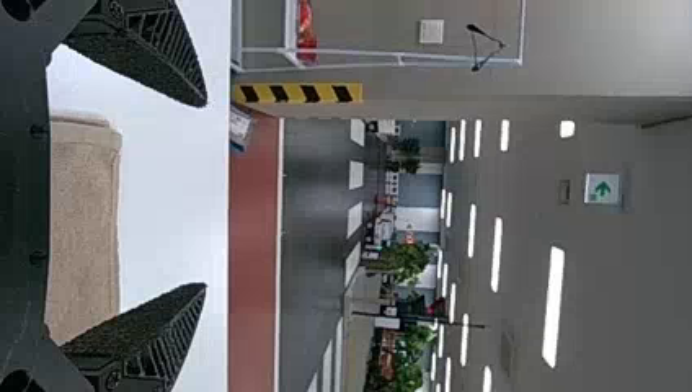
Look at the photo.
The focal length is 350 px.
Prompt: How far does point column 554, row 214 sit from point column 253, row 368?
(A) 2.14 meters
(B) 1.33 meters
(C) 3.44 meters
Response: C

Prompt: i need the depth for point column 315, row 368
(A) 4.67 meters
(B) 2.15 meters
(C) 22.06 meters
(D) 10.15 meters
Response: A

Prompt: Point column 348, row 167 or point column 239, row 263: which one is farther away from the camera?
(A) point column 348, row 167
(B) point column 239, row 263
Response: A

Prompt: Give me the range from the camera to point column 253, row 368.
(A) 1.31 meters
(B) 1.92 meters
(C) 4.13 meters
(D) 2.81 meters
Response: D

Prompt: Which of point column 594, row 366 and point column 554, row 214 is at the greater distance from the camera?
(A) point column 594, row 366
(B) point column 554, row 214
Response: B

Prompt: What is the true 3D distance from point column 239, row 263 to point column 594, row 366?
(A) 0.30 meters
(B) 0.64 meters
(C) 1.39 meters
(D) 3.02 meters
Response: D

